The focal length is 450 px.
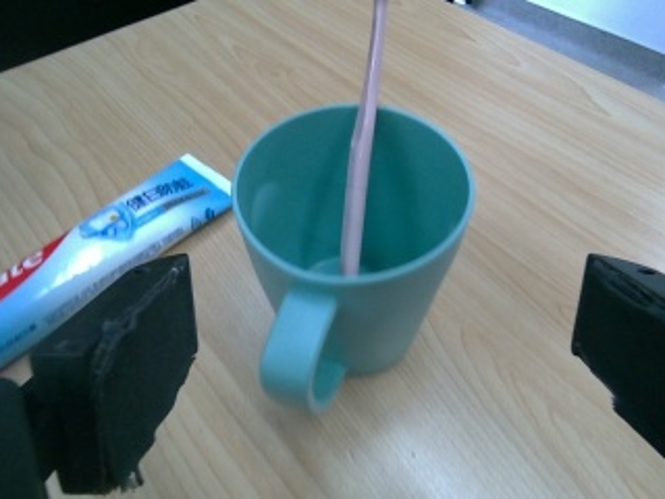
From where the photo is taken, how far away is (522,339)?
9.02 inches

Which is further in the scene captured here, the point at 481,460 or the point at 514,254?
the point at 514,254

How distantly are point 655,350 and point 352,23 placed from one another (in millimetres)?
419

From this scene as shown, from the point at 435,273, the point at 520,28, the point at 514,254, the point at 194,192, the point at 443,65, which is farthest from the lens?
the point at 520,28

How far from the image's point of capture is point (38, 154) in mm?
330

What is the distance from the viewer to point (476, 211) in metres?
0.28

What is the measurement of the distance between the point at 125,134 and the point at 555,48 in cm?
153.1

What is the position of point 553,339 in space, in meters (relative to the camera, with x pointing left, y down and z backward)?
(-0.114, 0.046, -0.228)

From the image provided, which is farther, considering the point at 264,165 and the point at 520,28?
the point at 520,28

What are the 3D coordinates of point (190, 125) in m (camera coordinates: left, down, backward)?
(0.107, -0.093, -0.342)

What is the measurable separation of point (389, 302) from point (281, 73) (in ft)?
0.94

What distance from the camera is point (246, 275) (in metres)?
0.26

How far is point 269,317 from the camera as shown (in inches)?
9.58

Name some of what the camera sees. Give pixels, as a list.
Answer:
- teal mug (368, 250)

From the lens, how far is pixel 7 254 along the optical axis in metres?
0.28

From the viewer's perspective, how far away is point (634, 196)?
0.930 ft

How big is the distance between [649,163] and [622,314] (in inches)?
11.26

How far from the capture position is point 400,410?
211mm
